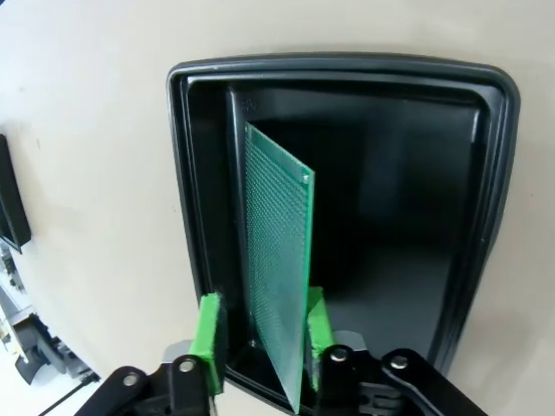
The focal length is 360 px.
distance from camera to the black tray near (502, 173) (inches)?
about 3.7 inches

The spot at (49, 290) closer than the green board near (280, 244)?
no

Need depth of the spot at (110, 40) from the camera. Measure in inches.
about 8.4 inches

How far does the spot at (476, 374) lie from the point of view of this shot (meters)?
about 0.151 meters

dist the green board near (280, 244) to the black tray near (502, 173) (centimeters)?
about 9.0 centimeters

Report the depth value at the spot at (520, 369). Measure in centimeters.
about 13.6 centimeters

